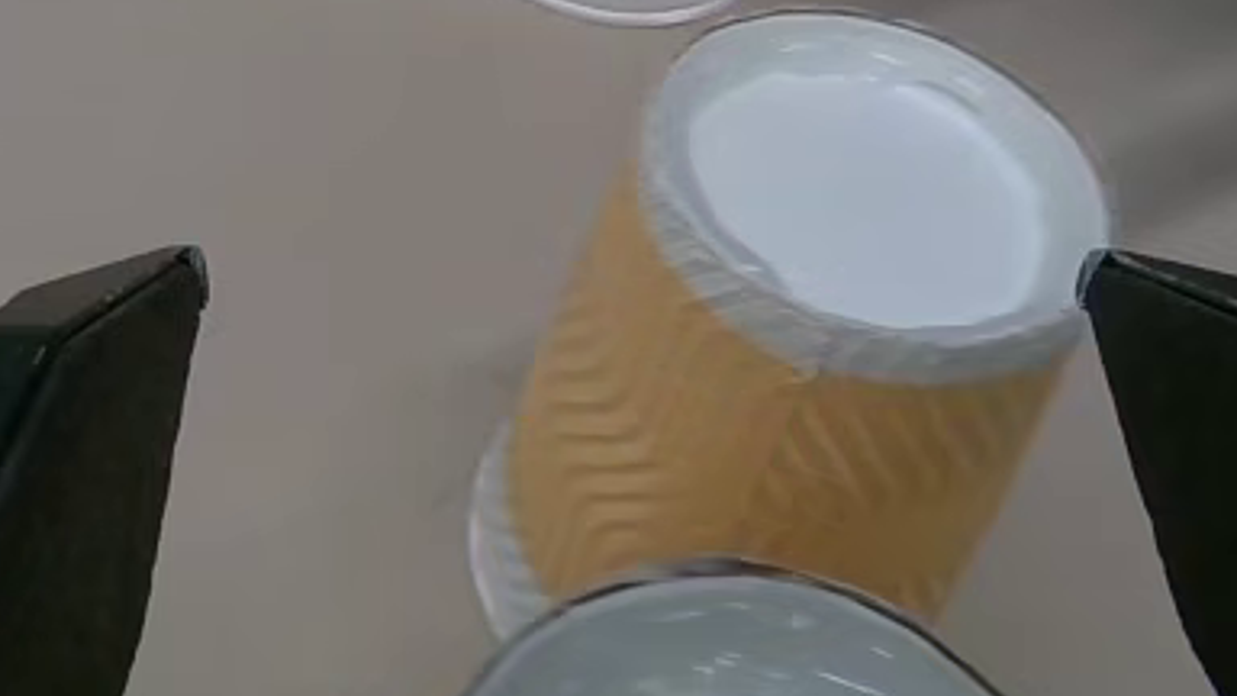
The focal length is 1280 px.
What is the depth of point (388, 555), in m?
0.188
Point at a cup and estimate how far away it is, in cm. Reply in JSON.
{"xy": [816, 323], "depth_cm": 13.1}
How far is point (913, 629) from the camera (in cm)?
10.2
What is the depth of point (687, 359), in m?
0.143
